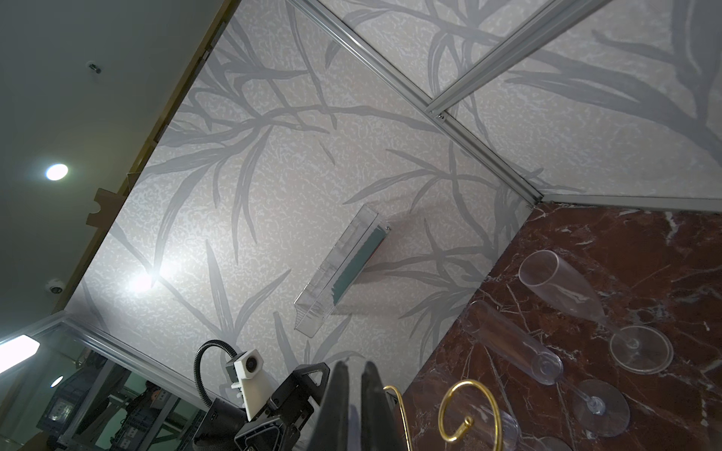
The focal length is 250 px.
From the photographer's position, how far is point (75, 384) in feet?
6.32

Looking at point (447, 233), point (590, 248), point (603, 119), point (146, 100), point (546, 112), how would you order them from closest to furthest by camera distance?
1. point (603, 119)
2. point (546, 112)
3. point (590, 248)
4. point (447, 233)
5. point (146, 100)

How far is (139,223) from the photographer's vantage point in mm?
698

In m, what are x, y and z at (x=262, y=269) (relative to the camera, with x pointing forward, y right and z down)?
(0.745, -0.262, 0.116)

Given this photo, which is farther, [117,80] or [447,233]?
[117,80]

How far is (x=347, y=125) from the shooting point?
0.71 m

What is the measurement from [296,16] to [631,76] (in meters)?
0.69

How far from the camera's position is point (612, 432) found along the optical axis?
350 mm

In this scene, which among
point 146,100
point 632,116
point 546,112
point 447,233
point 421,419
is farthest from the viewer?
point 146,100

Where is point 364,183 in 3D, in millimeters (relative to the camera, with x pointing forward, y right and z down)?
(734, 36, -117)

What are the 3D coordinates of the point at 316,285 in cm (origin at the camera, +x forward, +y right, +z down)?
(76.1, -10.7, 16.2)

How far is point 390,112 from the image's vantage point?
0.71 m

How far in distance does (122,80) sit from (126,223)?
5.362ft

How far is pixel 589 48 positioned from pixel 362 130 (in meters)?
0.47

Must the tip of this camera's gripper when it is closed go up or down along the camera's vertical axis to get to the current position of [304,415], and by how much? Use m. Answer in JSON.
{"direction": "down", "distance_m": 0.231}

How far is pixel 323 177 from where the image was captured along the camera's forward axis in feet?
2.37

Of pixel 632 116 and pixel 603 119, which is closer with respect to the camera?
pixel 632 116

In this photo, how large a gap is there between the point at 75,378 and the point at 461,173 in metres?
2.99

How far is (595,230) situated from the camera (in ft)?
1.73

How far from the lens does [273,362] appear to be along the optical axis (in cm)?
78.9

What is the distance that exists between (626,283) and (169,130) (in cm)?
103.3

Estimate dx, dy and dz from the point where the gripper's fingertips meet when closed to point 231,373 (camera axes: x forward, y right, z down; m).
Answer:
(0.296, -0.184, 0.159)

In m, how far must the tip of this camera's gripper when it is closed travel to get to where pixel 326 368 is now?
0.33

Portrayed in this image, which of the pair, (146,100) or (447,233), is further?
(146,100)

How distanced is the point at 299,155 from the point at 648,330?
2.462 feet

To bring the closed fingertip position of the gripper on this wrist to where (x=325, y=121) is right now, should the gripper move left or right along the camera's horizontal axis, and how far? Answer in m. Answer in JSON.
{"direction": "left", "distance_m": 0.072}

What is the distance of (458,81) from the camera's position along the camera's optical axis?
535 mm
